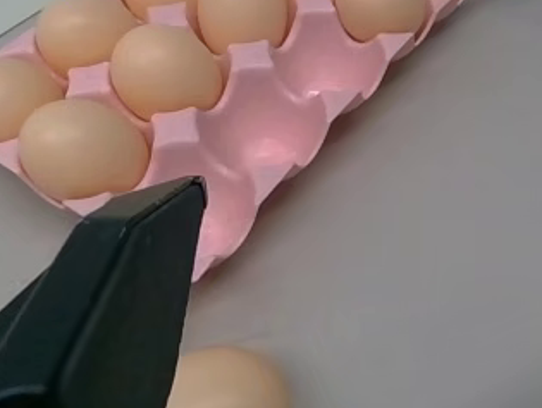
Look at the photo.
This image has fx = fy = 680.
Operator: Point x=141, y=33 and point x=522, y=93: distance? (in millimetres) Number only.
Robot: 165
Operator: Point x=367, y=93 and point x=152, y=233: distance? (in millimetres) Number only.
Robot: 210
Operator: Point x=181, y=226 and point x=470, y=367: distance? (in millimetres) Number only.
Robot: 151
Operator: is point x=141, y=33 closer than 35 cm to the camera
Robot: yes
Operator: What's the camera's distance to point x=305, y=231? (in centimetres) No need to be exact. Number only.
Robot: 25
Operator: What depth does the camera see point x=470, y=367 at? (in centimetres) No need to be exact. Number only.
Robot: 22
